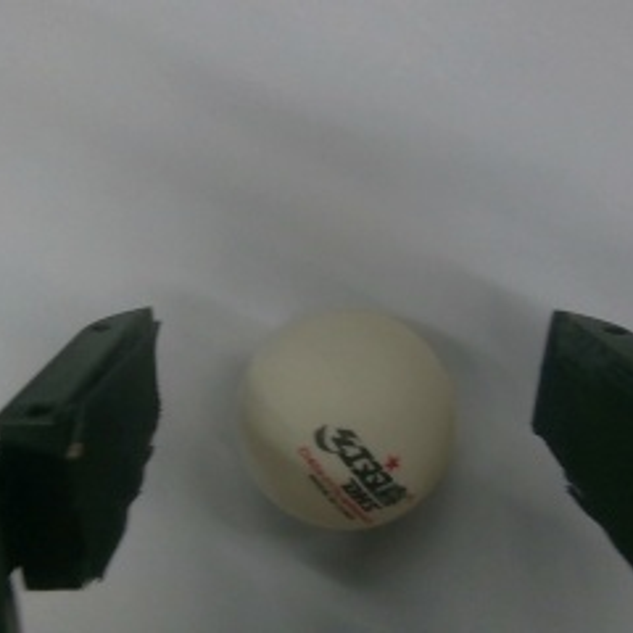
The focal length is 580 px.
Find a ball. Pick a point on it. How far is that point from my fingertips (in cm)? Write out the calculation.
Where the fingertips would meet: pixel (334, 349), depth ≈ 11.2 cm
Ball: pixel (349, 412), depth ≈ 9.0 cm
Ahead = object depth - fingertip depth = 9.0 - 11.2 = -2.2 cm
Right of the fingertips ≈ 0.1 cm
Down from the fingertips ≈ 0.9 cm
Straight-line distance = √(ahead² + right² + down²) = √((-2.2)² + 0.1² + 0.9²) = 2.4 cm
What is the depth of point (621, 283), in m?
0.139
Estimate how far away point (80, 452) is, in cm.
6.6
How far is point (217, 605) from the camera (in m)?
0.118
